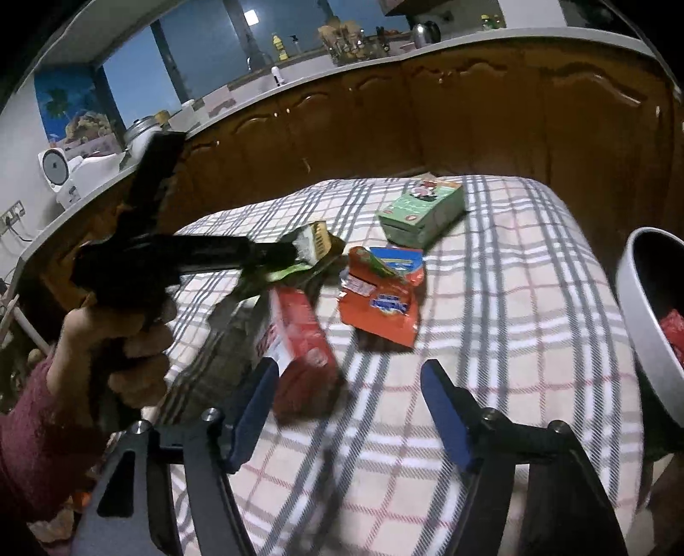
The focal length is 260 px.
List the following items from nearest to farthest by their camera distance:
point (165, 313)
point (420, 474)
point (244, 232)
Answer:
1. point (420, 474)
2. point (165, 313)
3. point (244, 232)

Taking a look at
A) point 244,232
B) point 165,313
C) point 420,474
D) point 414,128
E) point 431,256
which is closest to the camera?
point 420,474

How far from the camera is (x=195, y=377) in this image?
0.671ft

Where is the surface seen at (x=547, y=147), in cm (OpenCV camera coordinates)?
(54.3, -40.8, 49.1)

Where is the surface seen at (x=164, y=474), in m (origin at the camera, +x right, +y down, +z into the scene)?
(-0.064, 0.061, 0.058)

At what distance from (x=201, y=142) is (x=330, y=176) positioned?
74.6 cm

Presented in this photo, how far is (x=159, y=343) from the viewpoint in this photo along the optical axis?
0.504ft

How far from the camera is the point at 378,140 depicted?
4.110 ft

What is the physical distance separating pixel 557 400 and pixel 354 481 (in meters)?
0.119

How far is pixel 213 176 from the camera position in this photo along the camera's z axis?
120.0cm

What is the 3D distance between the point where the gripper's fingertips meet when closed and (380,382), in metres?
0.036

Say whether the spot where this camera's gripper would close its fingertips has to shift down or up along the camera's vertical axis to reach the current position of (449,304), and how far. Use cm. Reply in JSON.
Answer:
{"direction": "up", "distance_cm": 3.0}

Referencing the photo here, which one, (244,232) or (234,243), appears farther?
(244,232)

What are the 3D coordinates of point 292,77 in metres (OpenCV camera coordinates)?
(-0.374, -1.384, 1.238)

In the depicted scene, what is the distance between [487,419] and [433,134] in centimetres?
137.1

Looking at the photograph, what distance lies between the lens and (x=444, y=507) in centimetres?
9.0

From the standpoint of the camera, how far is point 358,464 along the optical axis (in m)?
0.123

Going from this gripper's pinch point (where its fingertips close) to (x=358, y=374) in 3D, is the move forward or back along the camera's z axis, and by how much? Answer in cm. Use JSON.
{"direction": "forward", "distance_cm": 3.6}

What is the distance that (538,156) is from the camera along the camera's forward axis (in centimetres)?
54.9

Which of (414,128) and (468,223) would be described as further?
(414,128)

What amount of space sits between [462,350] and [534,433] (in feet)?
0.294

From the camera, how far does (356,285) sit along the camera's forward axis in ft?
0.590

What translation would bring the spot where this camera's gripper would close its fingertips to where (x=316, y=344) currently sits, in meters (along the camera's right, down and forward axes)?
(-0.021, -0.008, 0.020)

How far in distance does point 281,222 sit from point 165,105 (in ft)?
6.632

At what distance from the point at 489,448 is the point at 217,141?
1524 millimetres

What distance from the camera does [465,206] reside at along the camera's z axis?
248 mm
